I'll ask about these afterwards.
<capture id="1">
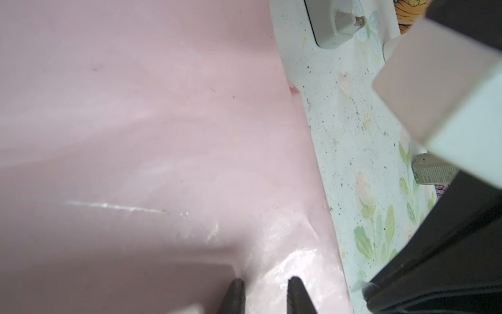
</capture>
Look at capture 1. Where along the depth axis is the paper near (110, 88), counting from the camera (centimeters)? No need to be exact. Relative to the camera, the paper near (110, 88) sits at a depth of 7 cm.
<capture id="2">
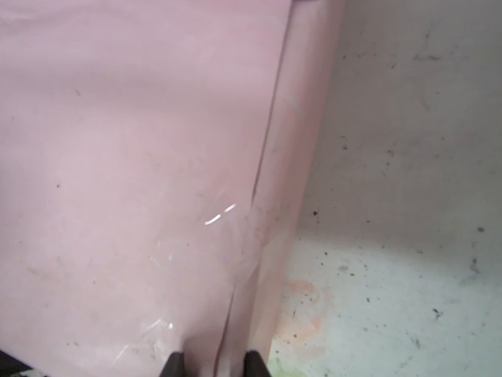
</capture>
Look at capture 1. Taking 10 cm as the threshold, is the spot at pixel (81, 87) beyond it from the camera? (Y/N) N.
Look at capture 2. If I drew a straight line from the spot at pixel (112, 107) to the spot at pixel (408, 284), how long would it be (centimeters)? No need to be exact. The actual distance between the spot at pixel (112, 107) and the spot at pixel (408, 284) is close to 15 cm.
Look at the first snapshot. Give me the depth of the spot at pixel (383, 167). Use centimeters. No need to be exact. Relative to the camera, the spot at pixel (383, 167) sits at a depth of 37 cm.
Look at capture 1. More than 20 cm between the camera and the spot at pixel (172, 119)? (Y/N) N.
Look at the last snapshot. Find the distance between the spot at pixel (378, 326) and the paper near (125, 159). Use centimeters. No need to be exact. Measured in 3D, the distance from the spot at pixel (378, 326) to the paper near (125, 159) is 14 cm.
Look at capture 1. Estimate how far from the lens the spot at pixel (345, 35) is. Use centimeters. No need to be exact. The estimated depth of the spot at pixel (345, 35) from the camera is 28 cm.
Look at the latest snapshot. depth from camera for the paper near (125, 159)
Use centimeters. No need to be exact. The distance from the camera to the paper near (125, 159) is 9 cm.
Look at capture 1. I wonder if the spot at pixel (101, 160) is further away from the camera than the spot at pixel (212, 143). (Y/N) N.
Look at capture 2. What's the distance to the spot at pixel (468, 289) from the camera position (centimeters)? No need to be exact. From where the picture was taken, the spot at pixel (468, 289) is about 14 cm away.
